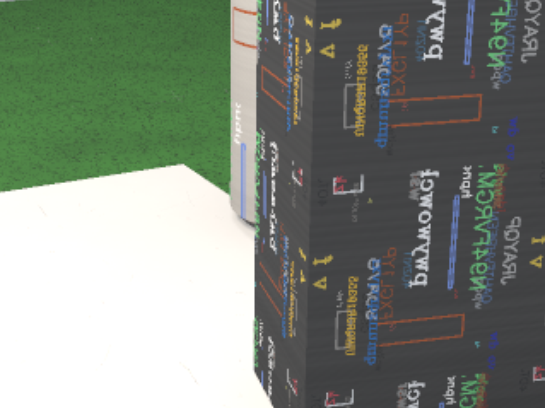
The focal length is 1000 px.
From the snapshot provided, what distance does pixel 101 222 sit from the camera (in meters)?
0.497

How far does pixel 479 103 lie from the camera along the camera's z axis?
0.287 meters

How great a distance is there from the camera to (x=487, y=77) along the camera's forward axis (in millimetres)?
285

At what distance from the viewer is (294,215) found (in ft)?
0.978

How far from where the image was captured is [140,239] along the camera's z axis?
1.565 feet

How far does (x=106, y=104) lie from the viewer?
28.01 inches

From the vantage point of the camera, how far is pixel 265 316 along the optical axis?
1.119 ft

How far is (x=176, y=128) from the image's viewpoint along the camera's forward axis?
2.153 ft
